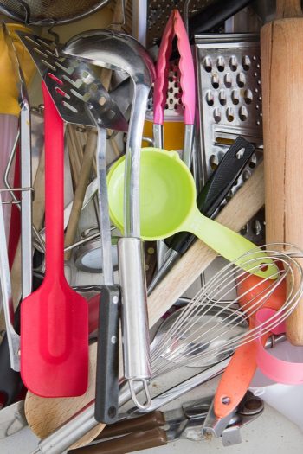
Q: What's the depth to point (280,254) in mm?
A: 741 mm
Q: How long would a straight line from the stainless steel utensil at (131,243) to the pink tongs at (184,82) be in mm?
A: 160 mm
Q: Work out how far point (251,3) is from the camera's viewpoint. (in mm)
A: 833 mm
